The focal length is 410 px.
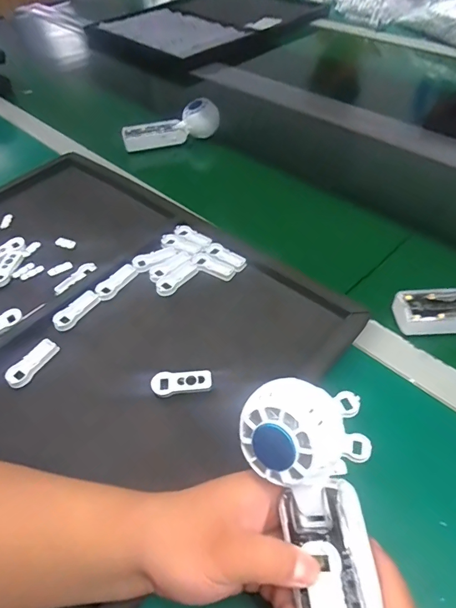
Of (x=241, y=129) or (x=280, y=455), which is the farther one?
(x=241, y=129)

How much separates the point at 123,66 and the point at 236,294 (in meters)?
1.163

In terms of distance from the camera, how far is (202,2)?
1.180 metres

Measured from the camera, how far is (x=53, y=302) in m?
0.459

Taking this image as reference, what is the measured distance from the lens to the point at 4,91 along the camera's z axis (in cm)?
90.6

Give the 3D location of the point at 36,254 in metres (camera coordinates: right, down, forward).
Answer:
(-0.249, -0.065, 0.530)

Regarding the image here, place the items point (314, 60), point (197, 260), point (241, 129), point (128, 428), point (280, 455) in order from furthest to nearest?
point (314, 60), point (241, 129), point (197, 260), point (128, 428), point (280, 455)

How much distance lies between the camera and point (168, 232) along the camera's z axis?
1.743 feet

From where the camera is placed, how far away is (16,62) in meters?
0.897

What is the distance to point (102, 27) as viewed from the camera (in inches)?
41.89

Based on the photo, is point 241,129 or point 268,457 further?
point 241,129

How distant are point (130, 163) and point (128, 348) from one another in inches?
16.14

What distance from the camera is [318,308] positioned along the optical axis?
45.4 centimetres

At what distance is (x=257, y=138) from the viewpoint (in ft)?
2.558

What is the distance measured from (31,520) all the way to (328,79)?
178.5 centimetres

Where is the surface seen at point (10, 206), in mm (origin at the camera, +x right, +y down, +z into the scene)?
(-322, -144, 602)

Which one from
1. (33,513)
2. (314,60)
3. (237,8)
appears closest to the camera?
(33,513)

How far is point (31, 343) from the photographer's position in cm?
42.3

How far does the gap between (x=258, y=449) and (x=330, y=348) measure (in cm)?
21.4

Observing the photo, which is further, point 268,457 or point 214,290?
point 214,290

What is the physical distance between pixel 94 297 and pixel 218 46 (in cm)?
79.0

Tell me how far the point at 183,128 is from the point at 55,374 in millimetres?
479

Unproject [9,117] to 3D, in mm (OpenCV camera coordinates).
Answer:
(-456, -389, 846)
